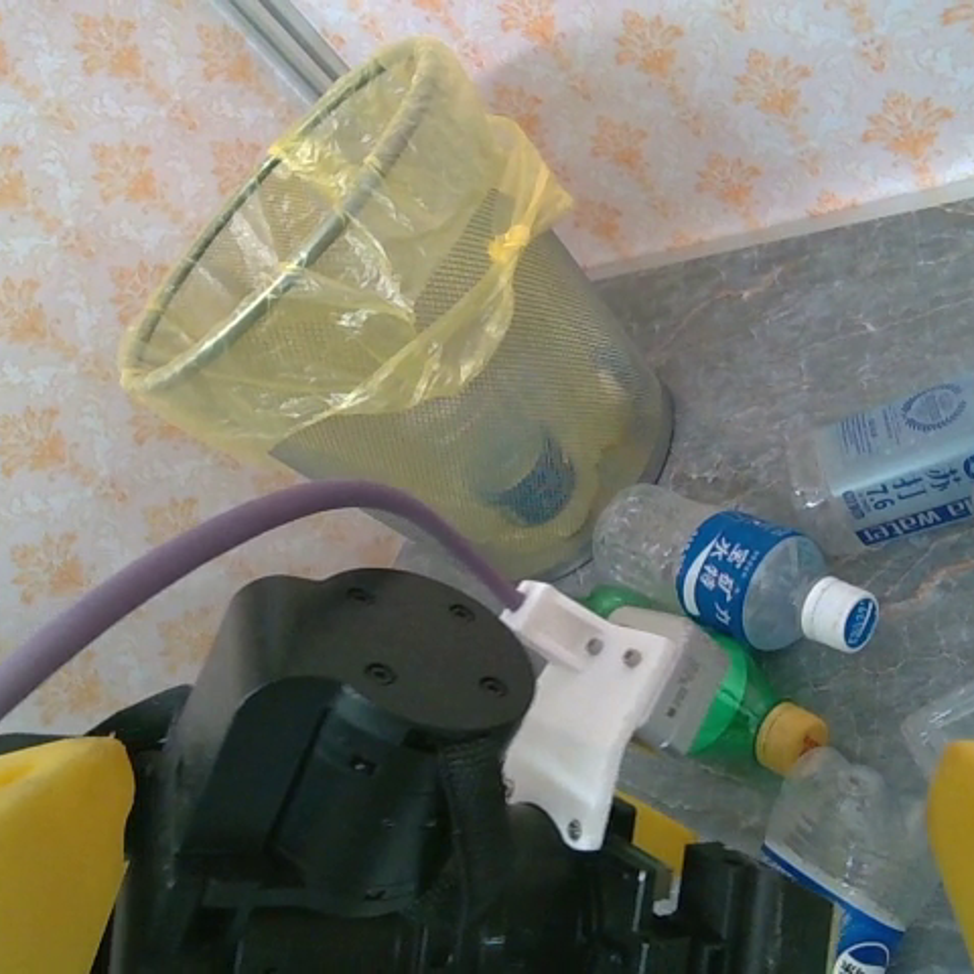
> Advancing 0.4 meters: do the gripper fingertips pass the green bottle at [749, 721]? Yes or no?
Yes
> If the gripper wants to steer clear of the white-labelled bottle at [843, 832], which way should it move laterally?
left
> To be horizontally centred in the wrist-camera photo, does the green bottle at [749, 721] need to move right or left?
left
